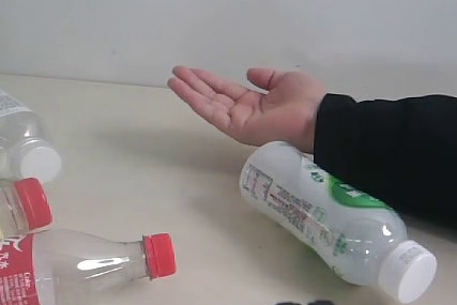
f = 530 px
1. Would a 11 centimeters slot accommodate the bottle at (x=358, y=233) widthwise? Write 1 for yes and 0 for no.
1
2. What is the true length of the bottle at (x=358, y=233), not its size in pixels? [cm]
Around 17.1 centimeters, longest side.
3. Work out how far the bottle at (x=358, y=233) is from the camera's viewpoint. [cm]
The camera is 35.5 centimeters from the bottle at (x=358, y=233).
